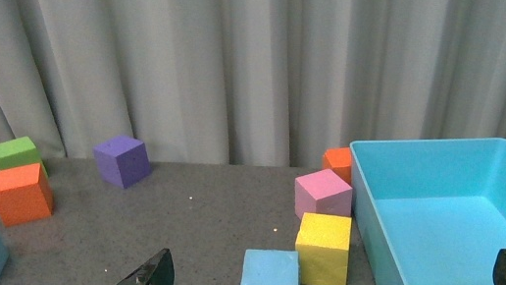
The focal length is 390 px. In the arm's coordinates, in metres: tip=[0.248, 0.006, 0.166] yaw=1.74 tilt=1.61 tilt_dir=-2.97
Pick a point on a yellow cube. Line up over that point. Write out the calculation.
Yellow cube: at (323, 243)
Spot straight below the gripper: below the image
Gap right in the image ≈ 0.019 m
Gap up in the image ≈ 0.274 m
Image right, in the arm's axes = (cos(yaw), sin(yaw)) = (cos(1.74), sin(1.74)) = (-0.168, 0.986)
Image up, in the arm's axes = (-sin(yaw), cos(yaw)) = (-0.986, -0.168)
Move = gap right · image right + gap up · image up = 0.019 · (-0.168, 0.986) + 0.274 · (-0.986, -0.168) = (-0.273, -0.027) m
Goal = tip + move = (0.248, 0.006) + (-0.273, -0.027) = (-0.025, -0.021) m
Distance to move = √((-0.273)² + (-0.027)²) = 0.274 m
Lined up already (within 0.02 m)? 0.274 ≥ 0.02, so no
